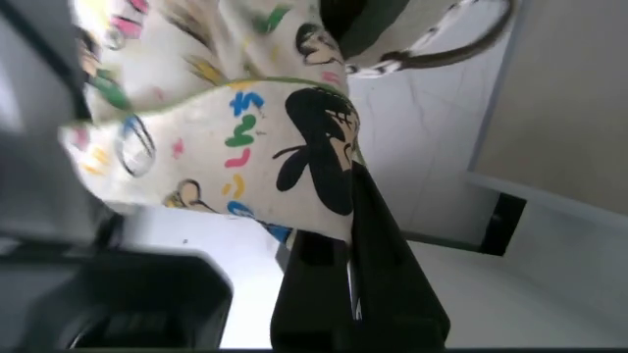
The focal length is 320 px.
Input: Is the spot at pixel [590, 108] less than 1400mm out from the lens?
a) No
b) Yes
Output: b) Yes
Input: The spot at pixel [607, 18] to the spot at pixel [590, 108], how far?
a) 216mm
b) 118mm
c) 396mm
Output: a) 216mm
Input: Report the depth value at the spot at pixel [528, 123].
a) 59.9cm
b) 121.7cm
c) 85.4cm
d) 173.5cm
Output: c) 85.4cm
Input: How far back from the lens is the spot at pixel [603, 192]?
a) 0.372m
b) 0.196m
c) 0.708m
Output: c) 0.708m
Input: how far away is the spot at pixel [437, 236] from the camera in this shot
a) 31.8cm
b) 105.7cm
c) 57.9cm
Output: b) 105.7cm
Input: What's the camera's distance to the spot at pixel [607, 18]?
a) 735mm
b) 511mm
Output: a) 735mm
